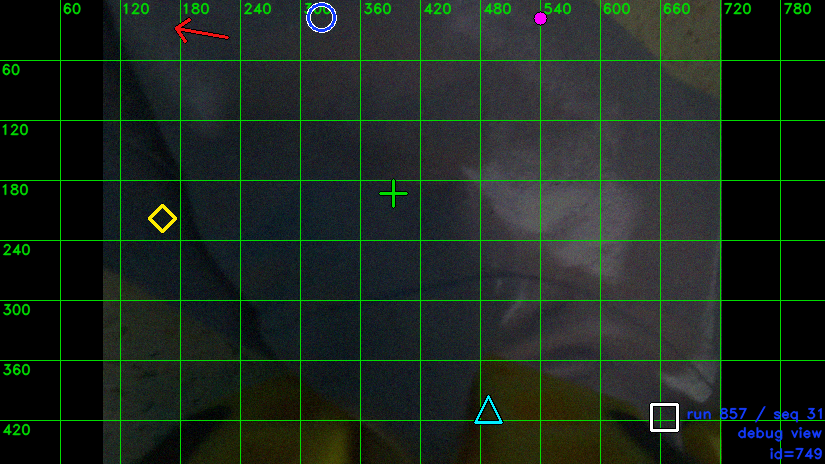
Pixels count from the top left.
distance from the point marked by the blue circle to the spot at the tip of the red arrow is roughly 0.026 meters
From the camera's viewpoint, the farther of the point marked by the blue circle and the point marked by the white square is the point marked by the white square.
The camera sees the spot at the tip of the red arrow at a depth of 0.066 meters.
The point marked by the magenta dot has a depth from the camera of 0.099 meters.
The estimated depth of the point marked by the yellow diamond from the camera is 0.070 meters.
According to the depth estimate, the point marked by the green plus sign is 0.079 meters from the camera.
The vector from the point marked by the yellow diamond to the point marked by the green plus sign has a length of 0.044 meters.
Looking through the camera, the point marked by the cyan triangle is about 0.065 meters away.
